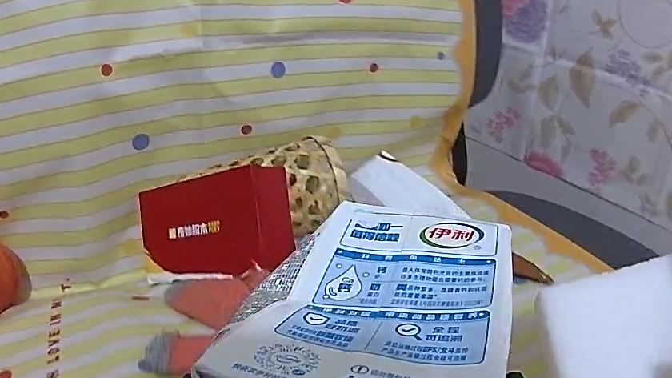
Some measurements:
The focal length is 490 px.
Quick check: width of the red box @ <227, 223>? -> I'd put it at 7.3 cm.
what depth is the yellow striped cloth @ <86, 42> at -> Looks like 31.4 cm.
